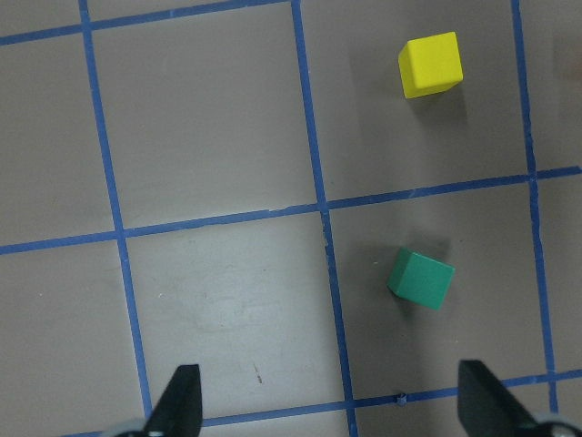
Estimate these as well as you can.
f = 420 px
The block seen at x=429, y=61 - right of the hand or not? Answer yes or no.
Yes.
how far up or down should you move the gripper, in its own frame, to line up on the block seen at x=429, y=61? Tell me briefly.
Target offset 18.7cm up.
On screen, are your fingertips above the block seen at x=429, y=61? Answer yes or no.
No.
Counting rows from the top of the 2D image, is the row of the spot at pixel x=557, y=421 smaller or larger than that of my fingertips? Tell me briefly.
The row number is larger for the spot at pixel x=557, y=421.
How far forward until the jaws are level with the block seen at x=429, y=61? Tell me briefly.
29.2cm more.
